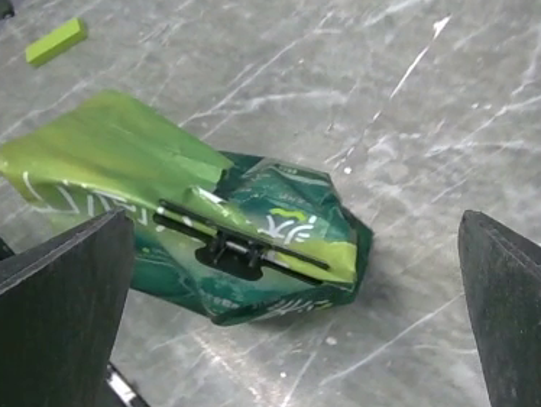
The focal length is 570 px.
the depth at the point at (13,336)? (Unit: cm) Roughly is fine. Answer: 10 cm
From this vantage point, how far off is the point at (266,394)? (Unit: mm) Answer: 456 mm
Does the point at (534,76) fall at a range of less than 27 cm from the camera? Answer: no
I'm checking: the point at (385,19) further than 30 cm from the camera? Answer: yes
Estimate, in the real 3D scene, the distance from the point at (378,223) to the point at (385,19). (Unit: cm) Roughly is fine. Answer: 20 cm
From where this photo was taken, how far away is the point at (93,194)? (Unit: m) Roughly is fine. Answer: 0.34 m
